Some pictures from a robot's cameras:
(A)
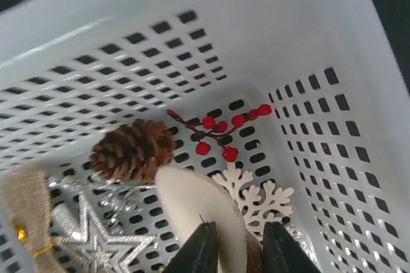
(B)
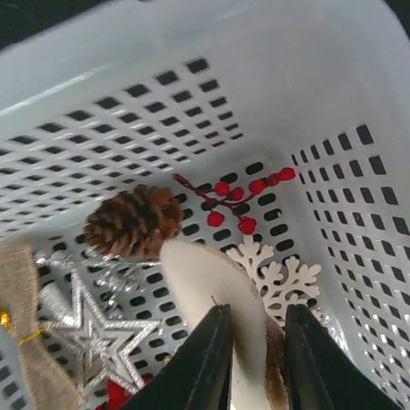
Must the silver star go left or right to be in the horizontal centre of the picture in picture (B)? Right.
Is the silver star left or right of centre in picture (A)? Left.
